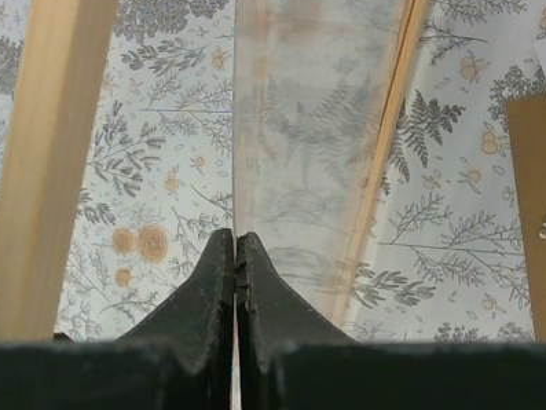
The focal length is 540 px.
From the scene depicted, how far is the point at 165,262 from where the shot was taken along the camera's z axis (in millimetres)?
549

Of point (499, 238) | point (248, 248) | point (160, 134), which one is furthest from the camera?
point (160, 134)

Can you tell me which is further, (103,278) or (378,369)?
(103,278)

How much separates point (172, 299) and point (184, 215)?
1.457ft

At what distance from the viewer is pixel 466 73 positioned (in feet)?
1.364

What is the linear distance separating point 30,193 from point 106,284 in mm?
453

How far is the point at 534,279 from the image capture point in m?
0.401

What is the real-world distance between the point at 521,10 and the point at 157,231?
38.0 centimetres

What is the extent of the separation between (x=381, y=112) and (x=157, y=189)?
0.241m

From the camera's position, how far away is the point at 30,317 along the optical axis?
0.169 meters

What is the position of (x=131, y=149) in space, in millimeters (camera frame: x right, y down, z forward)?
(-151, -59, 563)

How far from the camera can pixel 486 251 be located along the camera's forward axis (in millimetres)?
416

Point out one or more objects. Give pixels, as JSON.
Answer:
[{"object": "clear sheet", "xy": [321, 55]}]

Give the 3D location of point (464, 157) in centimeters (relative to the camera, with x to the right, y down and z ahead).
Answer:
(14.6, -3.7, 42.0)

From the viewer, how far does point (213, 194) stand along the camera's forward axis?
52.0 centimetres

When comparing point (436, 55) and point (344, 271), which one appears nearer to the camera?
point (436, 55)

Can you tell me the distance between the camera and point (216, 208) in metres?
0.520

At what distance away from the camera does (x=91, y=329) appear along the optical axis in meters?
0.597
